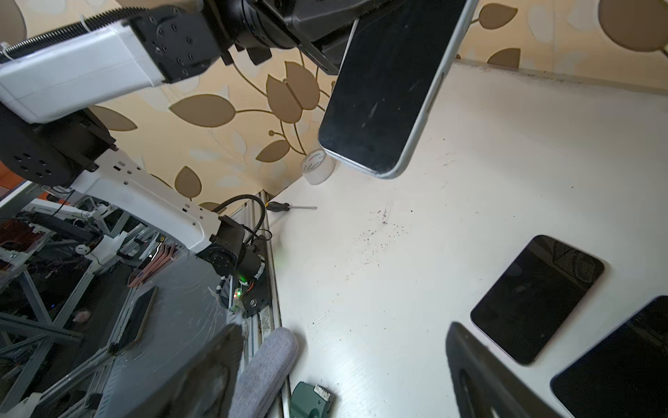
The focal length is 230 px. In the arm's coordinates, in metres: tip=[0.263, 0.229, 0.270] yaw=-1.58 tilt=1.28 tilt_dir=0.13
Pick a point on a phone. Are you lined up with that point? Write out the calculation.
Phone: at (404, 42)
Going straight down, the gripper lands at: (442, 410)
Gap right in the picture ≈ 0.065 m (measured parallel to the ground, though from here the point appears left of the landing spot)
Gap up in the picture ≈ 0.135 m
Picture right, in the arm's axes = (cos(yaw), sin(yaw)) = (cos(-1.58), sin(-1.58)) = (-0.009, -1.000)
Picture up, in the arm's axes = (-sin(yaw), cos(yaw)) = (1.000, -0.009)
Move = gap right * picture right + gap up * picture up = 0.065 * (-0.009, -1.000) + 0.135 * (1.000, -0.009) = (0.134, -0.066) m
Target = tip + move = (0.263, 0.229) + (0.134, -0.066) = (0.397, 0.163) m
Length of the move = sqrt(0.134^2 + (-0.066)^2) = 0.149 m
Lined up (within 0.02 m)? 0.149 >= 0.02, so no
